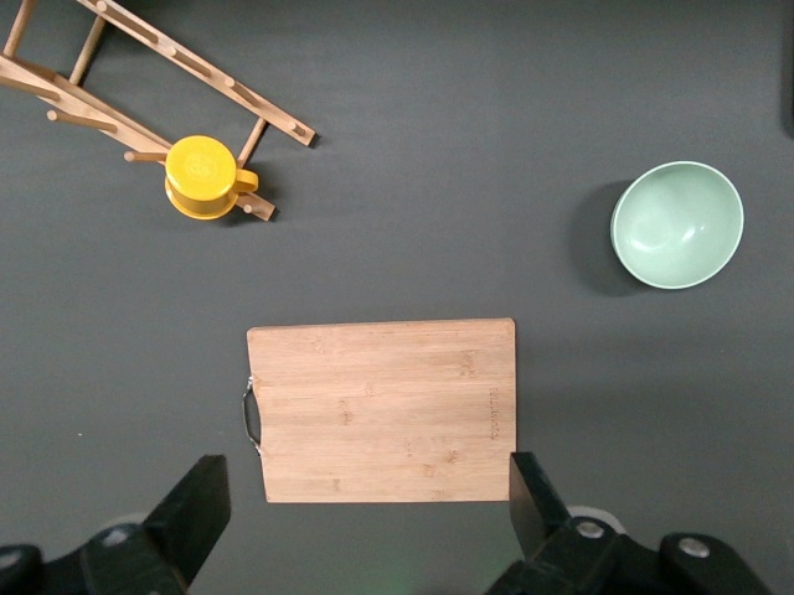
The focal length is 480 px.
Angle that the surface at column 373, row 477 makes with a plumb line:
90°
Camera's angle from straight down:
10°
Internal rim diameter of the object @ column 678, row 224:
4.8 in
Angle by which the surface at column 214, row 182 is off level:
25°
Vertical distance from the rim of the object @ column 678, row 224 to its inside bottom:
1.5 in
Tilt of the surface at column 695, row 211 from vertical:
57°
